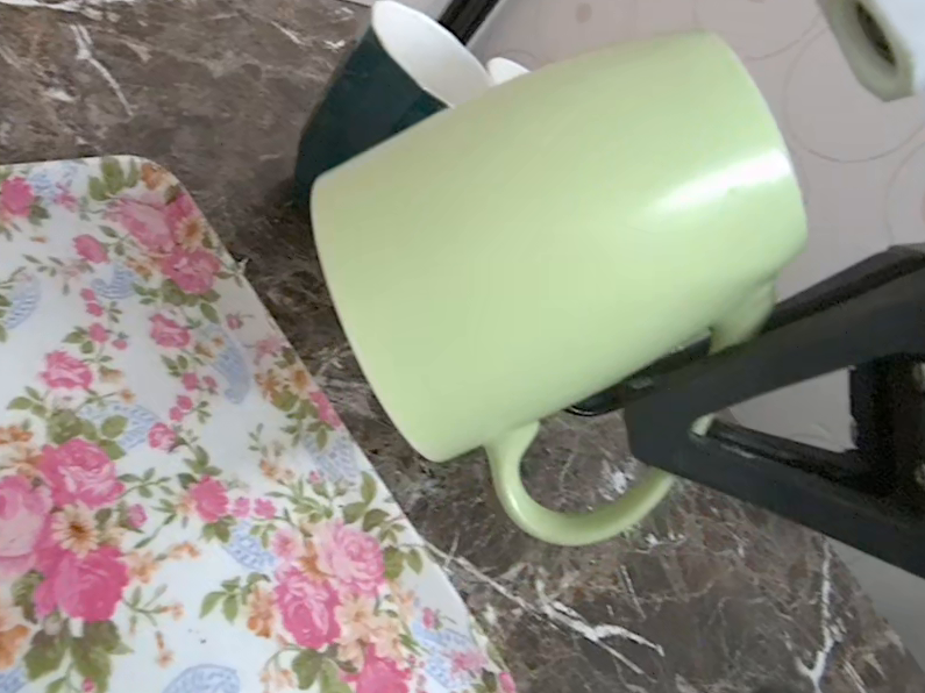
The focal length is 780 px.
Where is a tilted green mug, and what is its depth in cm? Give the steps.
Location: (549, 244)
Edges: (409, 444), (639, 40)
Span in pixels = √((639 - 409)² + (444 - 40)²) = 465 px
True span ≈ 11.0 cm
Distance from the camera = focal length × true span / span in pixels = 780 × 11.0 / 465 = 18.5 cm
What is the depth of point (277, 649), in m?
0.286
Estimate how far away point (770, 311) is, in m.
0.198
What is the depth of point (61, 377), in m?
0.302
